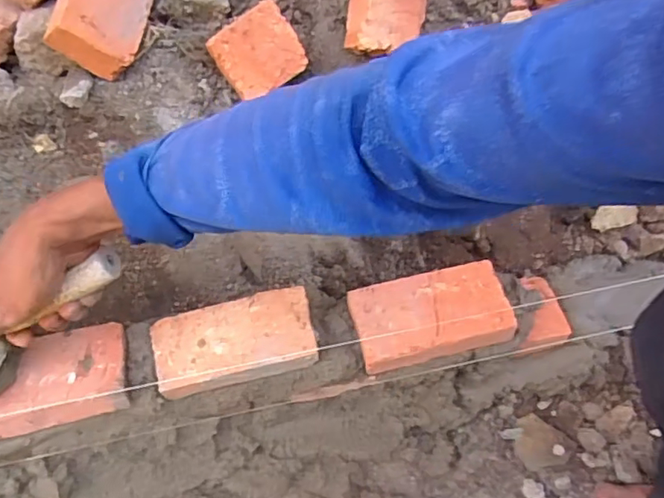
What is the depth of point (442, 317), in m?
0.574
